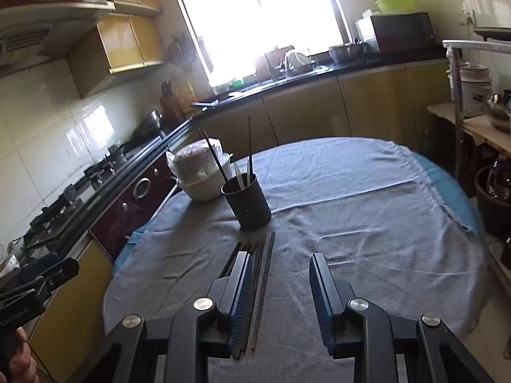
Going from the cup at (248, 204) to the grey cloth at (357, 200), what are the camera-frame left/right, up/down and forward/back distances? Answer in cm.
right by 22.6 cm, up by 0.7 cm, back by 0.1 cm
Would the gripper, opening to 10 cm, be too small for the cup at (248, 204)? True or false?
false
